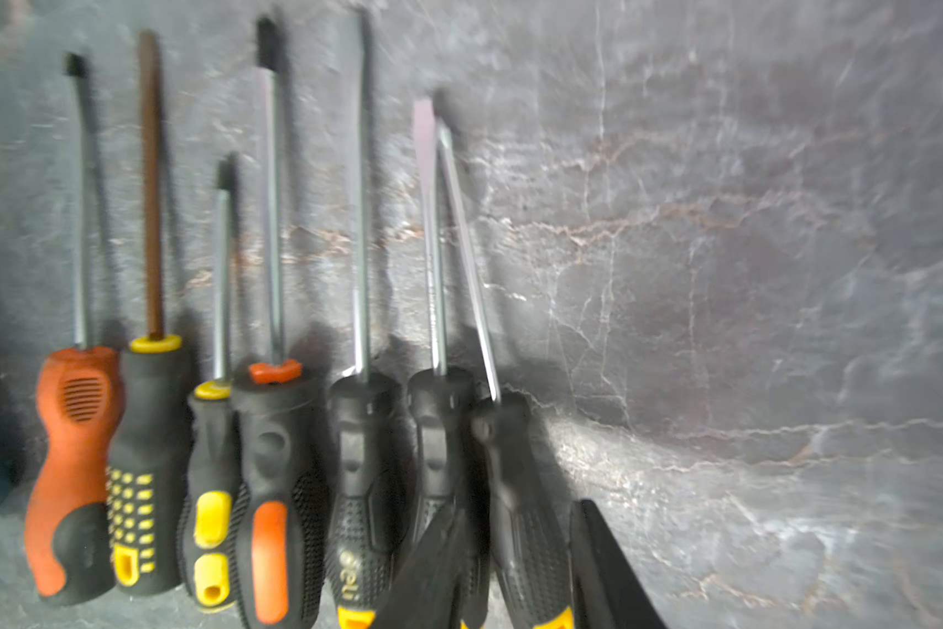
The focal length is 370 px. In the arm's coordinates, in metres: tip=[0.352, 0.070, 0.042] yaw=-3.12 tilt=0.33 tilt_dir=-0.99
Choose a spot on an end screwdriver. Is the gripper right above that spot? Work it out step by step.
End screwdriver: pixel (508, 449)
Going straight down, the gripper lands at: (527, 488)
Error right in the image ≈ -0.006 m
Error up in the image ≈ 0.011 m
Image right, in the arm's axes = (cos(yaw), sin(yaw)) = (cos(-3.12), sin(-3.12)) = (-1.000, -0.022)
Image up, in the arm's axes = (-sin(yaw), cos(yaw)) = (0.022, -1.000)
Move = error right × image right + error up × image up = -0.006 × (-1.000, -0.022) + 0.011 × (0.022, -1.000) = (0.006, -0.011) m
New position = tip + move = (0.352, 0.070) + (0.006, -0.011) = (0.358, 0.059) m
Length of the move = √(0.006² + (-0.011)²) = 0.013 m
Lined up (within 0.02 m)? 0.013 < 0.02, so yes
